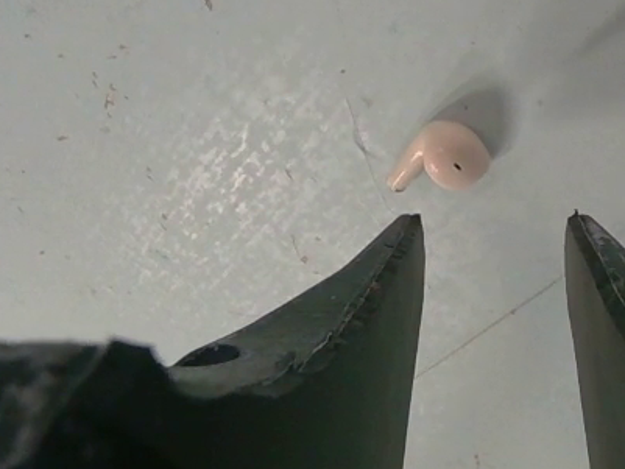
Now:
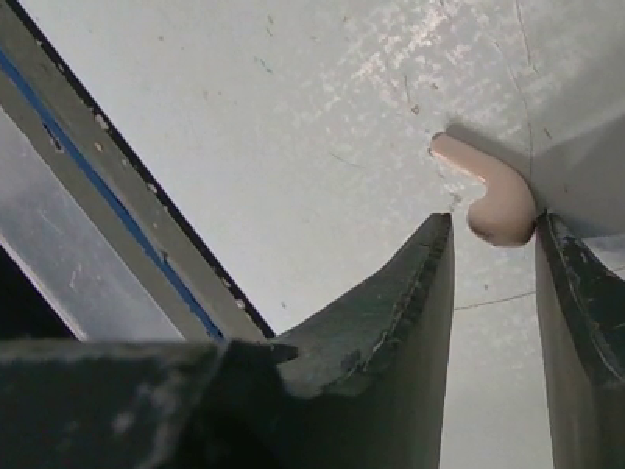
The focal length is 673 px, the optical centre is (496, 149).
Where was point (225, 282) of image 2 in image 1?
out of view
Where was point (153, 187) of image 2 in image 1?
hidden
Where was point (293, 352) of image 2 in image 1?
on the gripper
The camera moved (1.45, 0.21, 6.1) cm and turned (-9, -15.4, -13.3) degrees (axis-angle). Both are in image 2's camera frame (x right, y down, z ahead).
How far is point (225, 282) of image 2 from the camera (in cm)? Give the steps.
In image 1: out of view, so can't triangulate
Depth ≈ 31.2 cm
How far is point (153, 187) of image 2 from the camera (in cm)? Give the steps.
In image 1: hidden, so can't triangulate
Depth ≈ 30.5 cm
